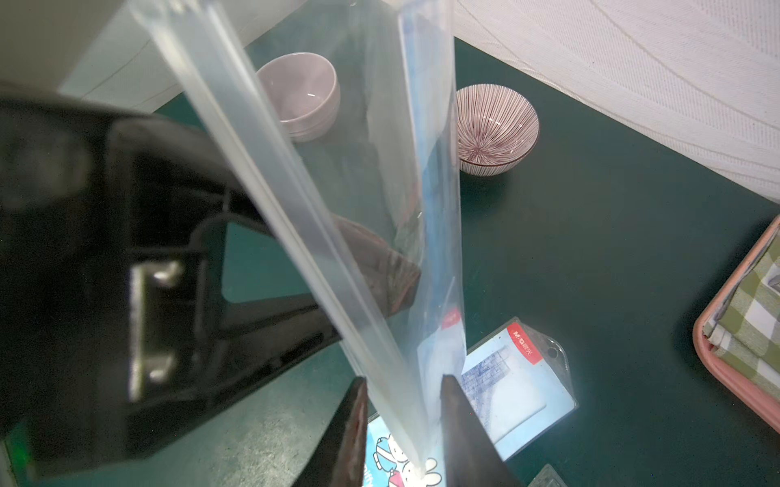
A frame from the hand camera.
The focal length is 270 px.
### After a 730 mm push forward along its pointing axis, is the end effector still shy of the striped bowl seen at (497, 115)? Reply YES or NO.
NO

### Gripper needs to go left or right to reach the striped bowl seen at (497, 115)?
right

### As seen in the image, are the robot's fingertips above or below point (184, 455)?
above

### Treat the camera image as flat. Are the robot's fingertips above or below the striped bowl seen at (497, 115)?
below

